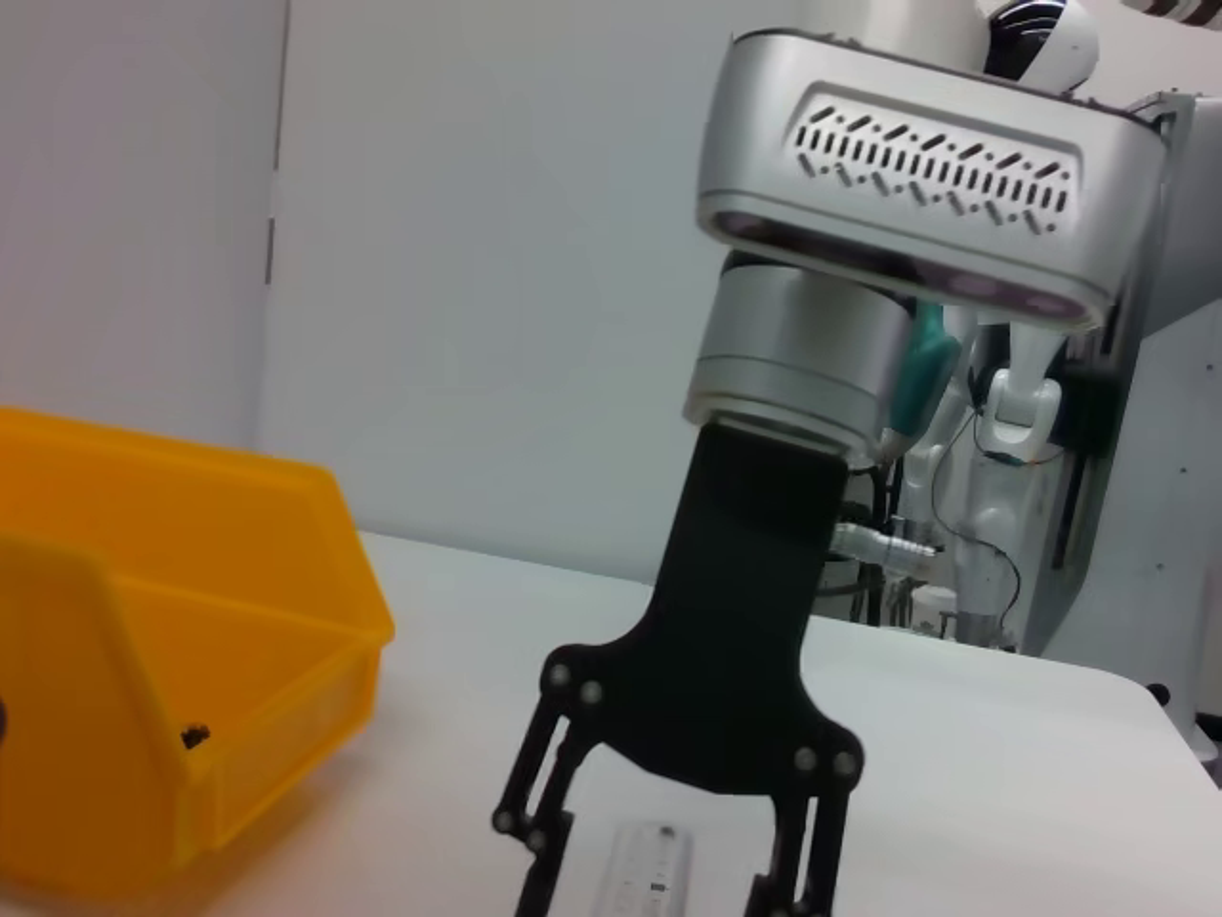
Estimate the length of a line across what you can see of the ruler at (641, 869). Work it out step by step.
Actual size ≈ 3.3 cm
Endpoints: (604, 869), (690, 869)
Apparent size = 690 − 604 = 86 px
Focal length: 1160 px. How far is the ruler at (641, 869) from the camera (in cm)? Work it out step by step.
Distance from the camera = focal length × actual size ÷ apparent size = 1160 × 3.3 ÷ 86 = 44.5 cm
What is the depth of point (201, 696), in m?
0.476
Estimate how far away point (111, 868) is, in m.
0.355
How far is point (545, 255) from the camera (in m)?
0.758
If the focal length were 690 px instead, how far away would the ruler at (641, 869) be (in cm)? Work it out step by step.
Distance from the camera = focal length × actual size ÷ apparent size = 690 × 3.3 ÷ 86 = 26.5 cm
